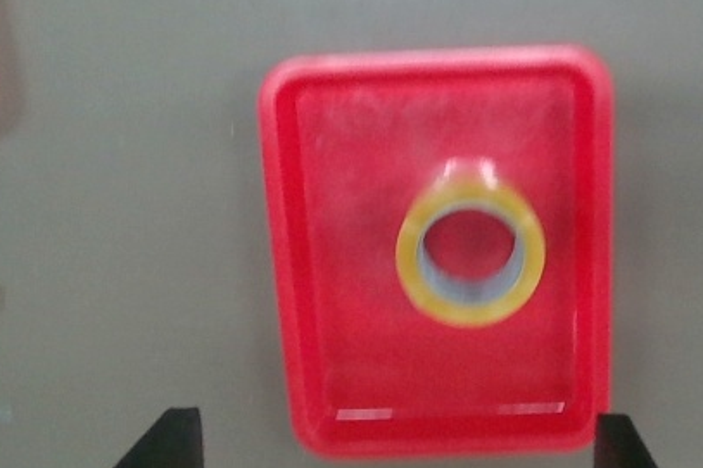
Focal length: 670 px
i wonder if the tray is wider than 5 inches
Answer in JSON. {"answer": true}
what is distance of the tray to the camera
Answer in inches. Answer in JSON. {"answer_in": 22.0}
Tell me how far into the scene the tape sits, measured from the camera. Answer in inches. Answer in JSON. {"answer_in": 21.7}
